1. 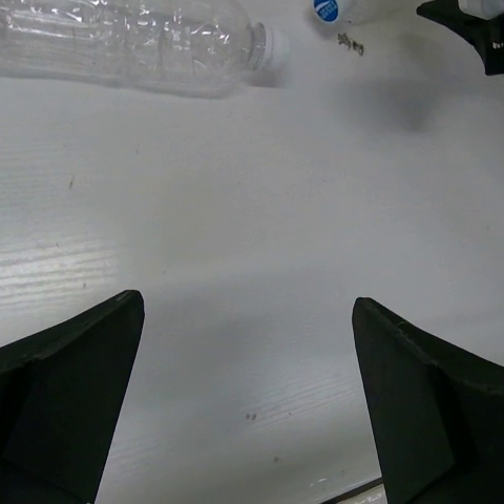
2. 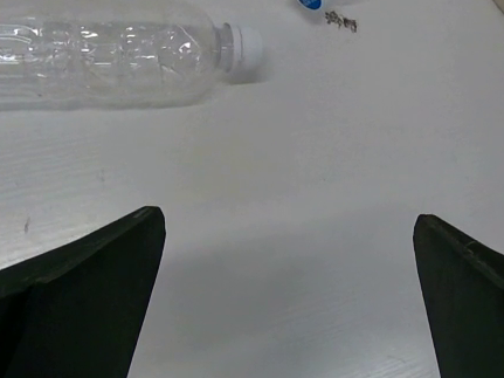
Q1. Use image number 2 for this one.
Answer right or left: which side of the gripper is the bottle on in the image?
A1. left

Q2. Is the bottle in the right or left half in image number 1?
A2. left

